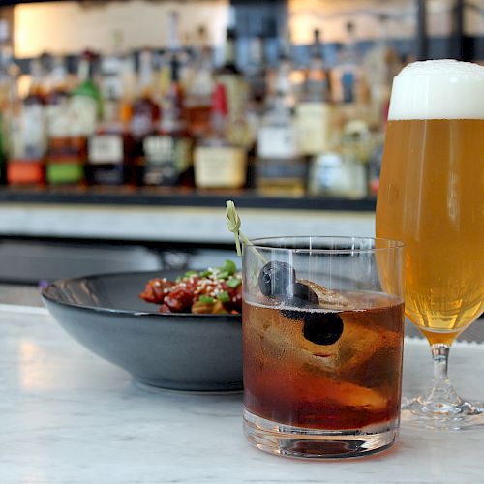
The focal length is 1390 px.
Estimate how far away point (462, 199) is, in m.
0.82
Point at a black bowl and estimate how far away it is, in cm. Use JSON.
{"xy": [148, 333], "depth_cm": 82.1}
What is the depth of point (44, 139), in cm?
244.2
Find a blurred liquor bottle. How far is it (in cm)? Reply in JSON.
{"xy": [113, 125], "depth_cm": 236.2}
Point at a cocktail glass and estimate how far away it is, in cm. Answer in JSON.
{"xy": [321, 346], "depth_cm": 73.0}
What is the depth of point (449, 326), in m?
0.84
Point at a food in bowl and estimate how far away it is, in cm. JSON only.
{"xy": [198, 291], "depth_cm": 87.0}
